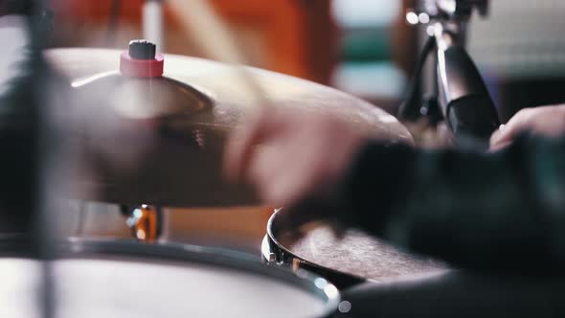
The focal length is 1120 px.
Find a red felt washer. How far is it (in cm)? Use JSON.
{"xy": [142, 66], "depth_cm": 122.7}
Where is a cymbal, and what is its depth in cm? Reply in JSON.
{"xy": [180, 125], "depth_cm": 118.4}
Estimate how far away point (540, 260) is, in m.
0.940
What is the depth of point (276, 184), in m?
0.920
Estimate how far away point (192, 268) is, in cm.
109.2
